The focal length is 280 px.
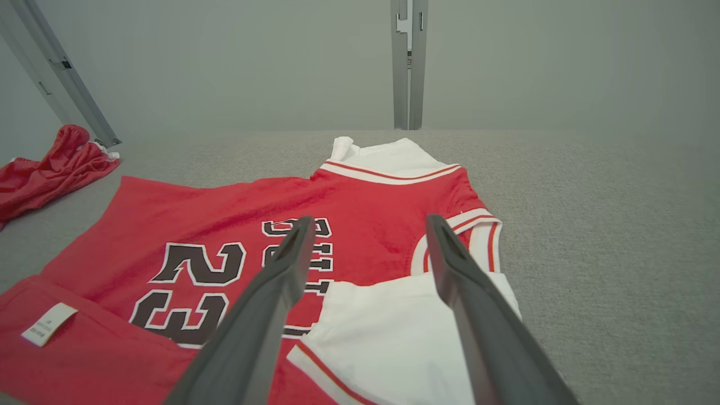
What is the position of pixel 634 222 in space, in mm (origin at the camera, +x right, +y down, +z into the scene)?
(246, 18, 239)

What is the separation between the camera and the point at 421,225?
24.5cm

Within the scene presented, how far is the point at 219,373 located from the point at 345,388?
117 mm

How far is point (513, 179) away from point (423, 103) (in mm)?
467

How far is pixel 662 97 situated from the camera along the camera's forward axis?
23.35 inches

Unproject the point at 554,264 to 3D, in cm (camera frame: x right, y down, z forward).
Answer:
(15.3, 4.9, 21.4)

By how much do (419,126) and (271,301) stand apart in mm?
740

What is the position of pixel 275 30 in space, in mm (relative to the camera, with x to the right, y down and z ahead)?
(-202, -414, 661)

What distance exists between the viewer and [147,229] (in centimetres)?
28.3

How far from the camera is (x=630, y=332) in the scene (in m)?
0.17

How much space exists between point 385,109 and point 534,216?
0.55 meters

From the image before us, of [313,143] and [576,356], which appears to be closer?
[576,356]

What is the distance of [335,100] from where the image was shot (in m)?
0.74

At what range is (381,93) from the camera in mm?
710

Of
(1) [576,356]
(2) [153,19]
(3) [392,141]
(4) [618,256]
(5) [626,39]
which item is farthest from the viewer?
(2) [153,19]

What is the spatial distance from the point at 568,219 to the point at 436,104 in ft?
1.73

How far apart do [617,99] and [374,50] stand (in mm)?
576

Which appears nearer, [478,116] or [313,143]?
[313,143]

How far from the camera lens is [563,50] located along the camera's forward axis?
0.58m

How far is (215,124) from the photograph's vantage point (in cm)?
85.0

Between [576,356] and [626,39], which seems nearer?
[576,356]

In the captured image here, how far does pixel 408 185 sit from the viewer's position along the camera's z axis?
0.956 feet

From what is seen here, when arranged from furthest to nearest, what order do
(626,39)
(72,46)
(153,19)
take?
1. (72,46)
2. (153,19)
3. (626,39)
